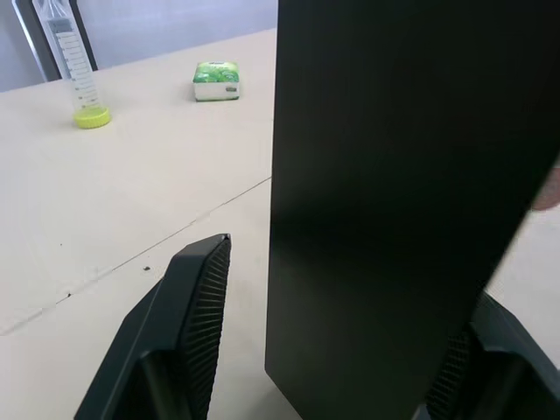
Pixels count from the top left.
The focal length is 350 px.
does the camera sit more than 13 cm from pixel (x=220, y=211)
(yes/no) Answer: Yes.
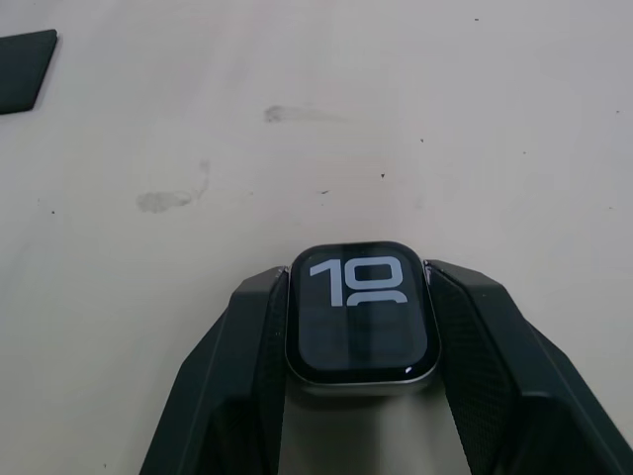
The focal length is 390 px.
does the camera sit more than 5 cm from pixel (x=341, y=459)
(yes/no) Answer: Yes.
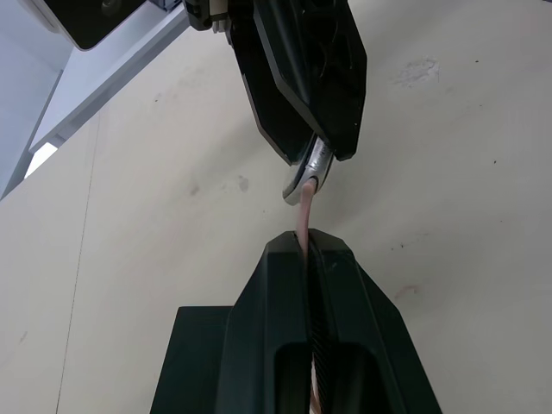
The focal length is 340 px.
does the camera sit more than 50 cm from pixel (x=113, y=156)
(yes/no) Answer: No.
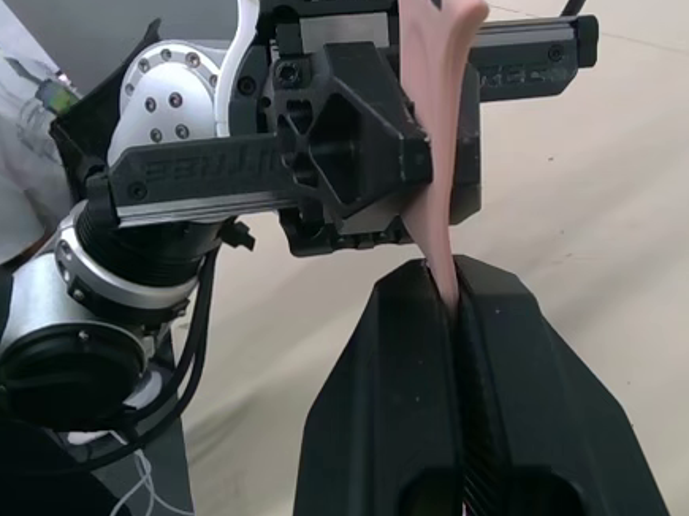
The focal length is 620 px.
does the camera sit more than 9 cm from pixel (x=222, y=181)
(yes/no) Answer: Yes.
